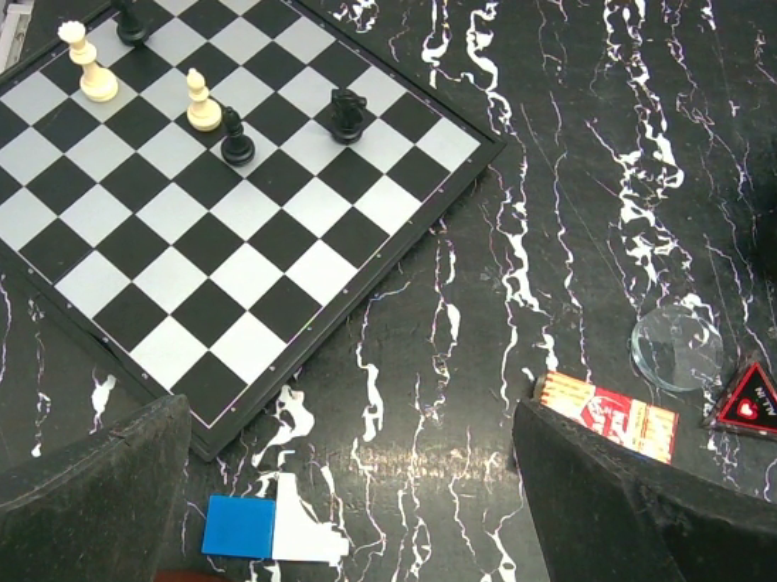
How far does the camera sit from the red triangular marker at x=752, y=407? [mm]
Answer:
382
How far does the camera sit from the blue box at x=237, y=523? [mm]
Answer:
314
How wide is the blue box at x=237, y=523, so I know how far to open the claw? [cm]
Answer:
3.8
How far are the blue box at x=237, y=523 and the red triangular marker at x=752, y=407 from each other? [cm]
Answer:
35.4
